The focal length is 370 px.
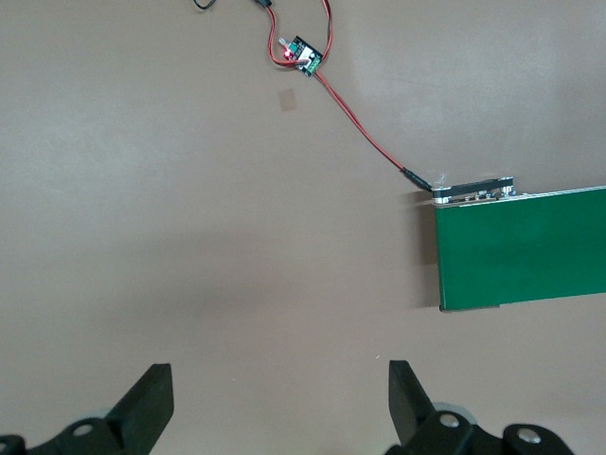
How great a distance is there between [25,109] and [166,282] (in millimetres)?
337

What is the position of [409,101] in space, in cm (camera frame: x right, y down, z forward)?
(15.1, -18.9, 53.4)

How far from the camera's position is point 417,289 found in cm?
59.0

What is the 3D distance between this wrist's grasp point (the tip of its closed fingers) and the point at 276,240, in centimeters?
42.3

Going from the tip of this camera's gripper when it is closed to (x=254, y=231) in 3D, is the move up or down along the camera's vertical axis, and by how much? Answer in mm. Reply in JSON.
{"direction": "up", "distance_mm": 62}

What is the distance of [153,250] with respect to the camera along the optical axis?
1.948ft

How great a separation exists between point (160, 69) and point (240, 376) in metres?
0.509

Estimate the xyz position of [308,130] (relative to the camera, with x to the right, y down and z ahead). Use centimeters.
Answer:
(0.3, -15.1, 54.8)

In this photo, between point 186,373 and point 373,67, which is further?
point 186,373

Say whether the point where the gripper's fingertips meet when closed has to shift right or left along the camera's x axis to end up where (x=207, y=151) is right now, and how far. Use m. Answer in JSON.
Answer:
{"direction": "left", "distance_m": 0.139}

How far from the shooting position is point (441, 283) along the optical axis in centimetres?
52.1

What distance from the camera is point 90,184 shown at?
0.575m

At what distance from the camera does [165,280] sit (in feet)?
1.978

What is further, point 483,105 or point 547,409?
point 547,409

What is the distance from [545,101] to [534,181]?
0.376 feet

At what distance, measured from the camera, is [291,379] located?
630 millimetres

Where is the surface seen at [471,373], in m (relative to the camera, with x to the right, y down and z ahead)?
(0.279, 0.238, 0.615)

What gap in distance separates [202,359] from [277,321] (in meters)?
0.151

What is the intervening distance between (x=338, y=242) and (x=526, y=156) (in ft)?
1.012

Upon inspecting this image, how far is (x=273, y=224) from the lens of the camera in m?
0.578

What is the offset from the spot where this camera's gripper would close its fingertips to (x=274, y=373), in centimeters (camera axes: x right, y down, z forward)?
(-4.4, 18.0, 46.4)

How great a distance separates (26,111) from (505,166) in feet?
2.395

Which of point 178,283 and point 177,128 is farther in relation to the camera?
point 178,283

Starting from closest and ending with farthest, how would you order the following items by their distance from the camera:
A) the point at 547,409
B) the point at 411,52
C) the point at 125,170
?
the point at 411,52 → the point at 125,170 → the point at 547,409

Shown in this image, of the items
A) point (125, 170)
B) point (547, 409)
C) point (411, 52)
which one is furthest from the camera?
point (547, 409)

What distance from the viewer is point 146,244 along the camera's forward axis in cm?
59.2

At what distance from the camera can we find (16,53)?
0.537m
